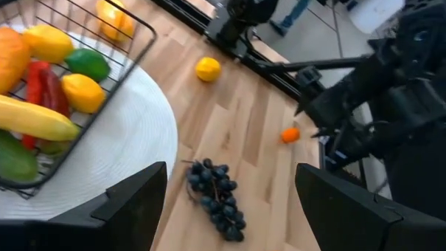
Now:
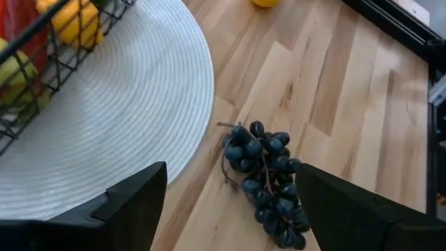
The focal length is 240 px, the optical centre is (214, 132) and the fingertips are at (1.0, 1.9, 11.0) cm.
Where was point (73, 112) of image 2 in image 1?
[86, 157]
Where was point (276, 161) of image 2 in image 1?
[220, 182]
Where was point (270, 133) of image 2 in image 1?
[217, 166]
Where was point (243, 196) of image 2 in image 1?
[201, 208]
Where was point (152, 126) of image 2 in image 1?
[139, 164]
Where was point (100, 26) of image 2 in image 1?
[103, 99]
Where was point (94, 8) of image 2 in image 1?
[98, 86]
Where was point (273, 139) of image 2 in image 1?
[218, 169]
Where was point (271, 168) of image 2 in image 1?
[218, 188]
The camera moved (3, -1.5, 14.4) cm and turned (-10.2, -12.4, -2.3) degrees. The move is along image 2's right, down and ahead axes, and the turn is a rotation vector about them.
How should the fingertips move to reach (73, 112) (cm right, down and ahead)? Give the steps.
Same point in image 1: (86, 157)
Lens distortion: small
With the camera's turn undone = (86, 157) rotated by (10.2, 12.4, 2.3) degrees = (147, 110)
Disparity in x = 147 - 73 = 74 px
Pixels from centre = 147 - 214 = -67 px
Depth = (focal length * move right - pixels from centre * move ahead) / disparity = (240 * 3 - (-67) * 14.4) / 74 = (720 - (-964.8)) / 74 = 1684.8 / 74 = 22.8 cm
Right of the camera ~ -13.6 cm
Down from the camera ~ -1.9 cm
Offset = (right, down, depth) - fingertips = (-13.6, -1.9, 22.8) - (1.0, 1.9, 11.0) = (-14.6, -3.8, 11.8) cm
Would closing now pinch that exact spot? no
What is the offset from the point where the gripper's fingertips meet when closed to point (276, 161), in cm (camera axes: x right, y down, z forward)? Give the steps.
Same point in image 1: (220, 182)
Lens distortion: small, but the point shifts too little to triangulate reliably
Depth by eye ~ 24.8 cm
Right of the camera = (x - centre x) * depth / focal length = (276 - 214) * 24.8 / 240 = 6.4 cm
Down from the camera = (y - centre y) * depth / focal length = (161 - 132) * 24.8 / 240 = 3.0 cm
Offset = (right, down, depth) - fingertips = (6.4, 3.0, 24.8) - (1.0, 1.9, 11.0) = (5.4, 1.1, 13.8) cm
Would closing now pinch that exact spot? no
